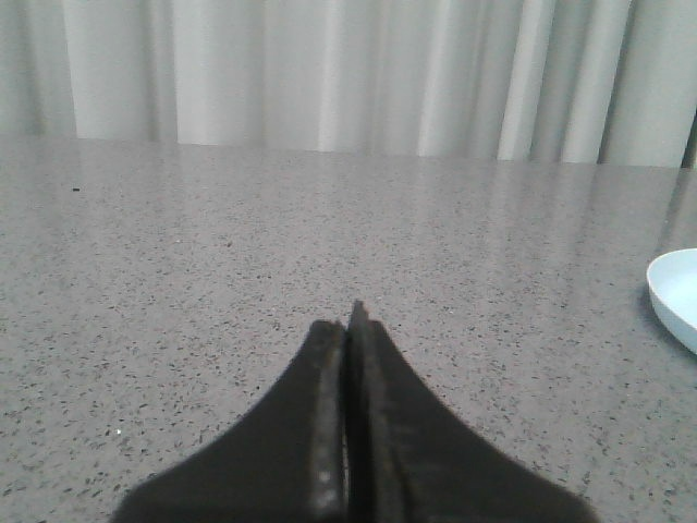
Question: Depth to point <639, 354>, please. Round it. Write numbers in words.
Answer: Twenty-nine centimetres

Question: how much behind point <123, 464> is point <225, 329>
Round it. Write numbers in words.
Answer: Nine centimetres

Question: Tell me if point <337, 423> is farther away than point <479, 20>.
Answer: No

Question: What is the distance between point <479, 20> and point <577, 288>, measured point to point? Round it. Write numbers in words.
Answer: Forty-three centimetres

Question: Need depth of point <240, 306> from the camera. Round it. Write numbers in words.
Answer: Thirty-one centimetres

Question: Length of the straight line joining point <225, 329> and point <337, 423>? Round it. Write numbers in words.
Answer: Twenty-two centimetres

